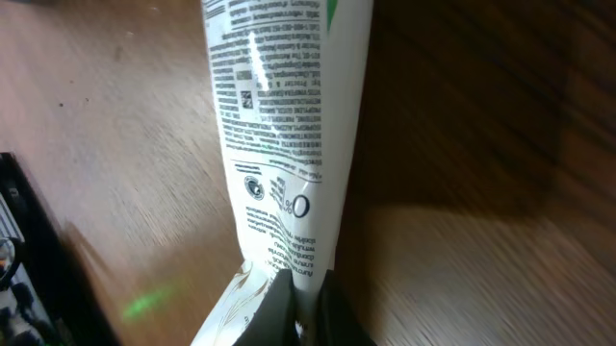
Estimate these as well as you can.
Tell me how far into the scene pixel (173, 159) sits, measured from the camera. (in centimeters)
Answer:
16.9 cm
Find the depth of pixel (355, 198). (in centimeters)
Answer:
11.5 cm
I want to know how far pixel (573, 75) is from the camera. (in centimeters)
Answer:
7.7 cm
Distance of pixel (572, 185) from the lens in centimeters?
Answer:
8.1 cm
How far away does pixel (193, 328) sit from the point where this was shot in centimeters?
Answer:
18.9 cm
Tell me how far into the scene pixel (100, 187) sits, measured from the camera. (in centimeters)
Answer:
22.0 cm
